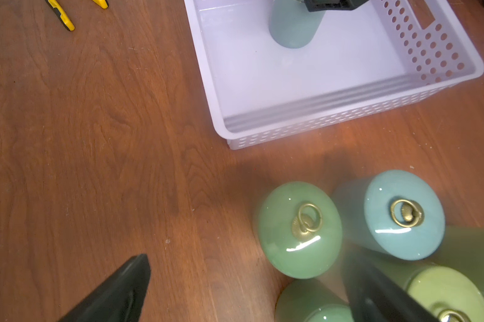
1. Could you tell me the width of the green canister at (298, 223)? (Unit: cm)
7.7 centimeters
2. Compute the norm of the vector from the green canister at (298, 223) to the blue-grey tea canister at (389, 207). (Unit: cm)
9.0 centimeters
